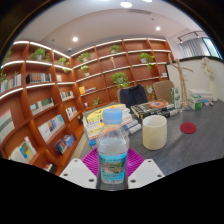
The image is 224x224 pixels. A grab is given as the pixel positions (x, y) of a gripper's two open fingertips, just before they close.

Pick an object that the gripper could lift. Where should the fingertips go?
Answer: [[141, 129], [168, 127]]

